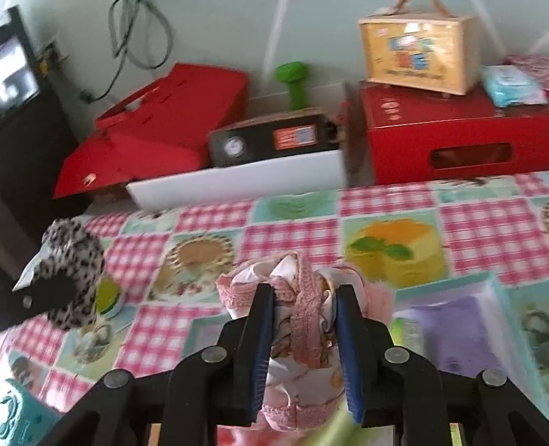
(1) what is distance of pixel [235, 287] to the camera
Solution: The camera is 0.129 metres from pixel [235, 287].
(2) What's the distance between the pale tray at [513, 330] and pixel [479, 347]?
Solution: Around 0.033 metres, point to point.
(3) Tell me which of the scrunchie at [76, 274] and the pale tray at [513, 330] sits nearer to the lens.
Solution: Pretty sure it's the scrunchie.
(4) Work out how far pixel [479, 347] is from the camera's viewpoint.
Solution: Approximately 0.206 metres.
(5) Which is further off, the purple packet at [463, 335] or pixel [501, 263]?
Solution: Pixel [501, 263] is farther.
